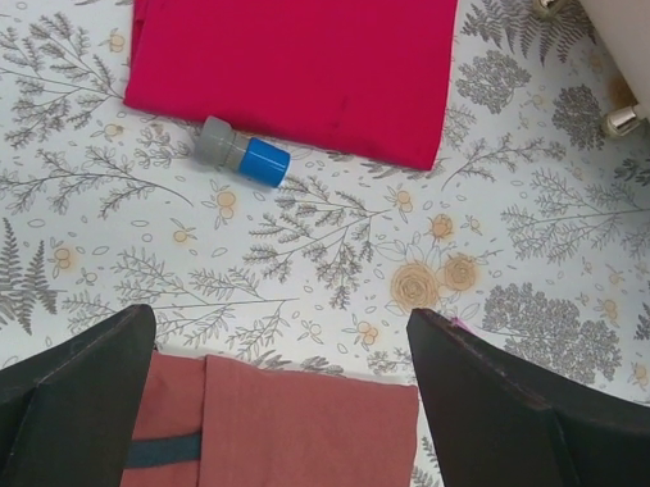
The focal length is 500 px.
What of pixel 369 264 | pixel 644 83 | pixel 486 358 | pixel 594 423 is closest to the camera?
pixel 594 423

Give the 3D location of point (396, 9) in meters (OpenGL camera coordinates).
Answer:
(0.057, 0.188, -0.413)

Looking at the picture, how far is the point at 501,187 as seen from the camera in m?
0.430

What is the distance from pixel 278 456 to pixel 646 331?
0.335 m

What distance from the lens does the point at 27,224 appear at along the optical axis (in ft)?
1.042

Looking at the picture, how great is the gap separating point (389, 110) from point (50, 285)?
27.4 centimetres

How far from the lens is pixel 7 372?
0.290 ft

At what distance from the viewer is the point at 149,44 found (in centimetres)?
34.7

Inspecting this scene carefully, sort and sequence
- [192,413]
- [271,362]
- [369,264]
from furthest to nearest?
[369,264], [271,362], [192,413]

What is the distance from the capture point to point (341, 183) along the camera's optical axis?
38.9 cm

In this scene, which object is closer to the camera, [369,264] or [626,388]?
[369,264]

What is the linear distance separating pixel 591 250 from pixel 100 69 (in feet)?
1.376

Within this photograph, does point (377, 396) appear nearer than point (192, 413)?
No

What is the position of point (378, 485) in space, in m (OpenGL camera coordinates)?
(0.036, -0.160, -0.332)

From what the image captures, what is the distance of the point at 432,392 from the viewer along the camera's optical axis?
13.0 centimetres

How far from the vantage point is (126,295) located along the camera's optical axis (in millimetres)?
328

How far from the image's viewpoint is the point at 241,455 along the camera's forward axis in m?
0.308

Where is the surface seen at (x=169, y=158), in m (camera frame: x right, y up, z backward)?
(-0.111, 0.061, -0.354)

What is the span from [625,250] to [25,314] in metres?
0.478

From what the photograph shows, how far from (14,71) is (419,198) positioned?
0.310 metres

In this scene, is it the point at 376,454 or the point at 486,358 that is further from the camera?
the point at 376,454

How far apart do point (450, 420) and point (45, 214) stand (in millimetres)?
304

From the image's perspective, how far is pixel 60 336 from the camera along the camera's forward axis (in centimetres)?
31.1
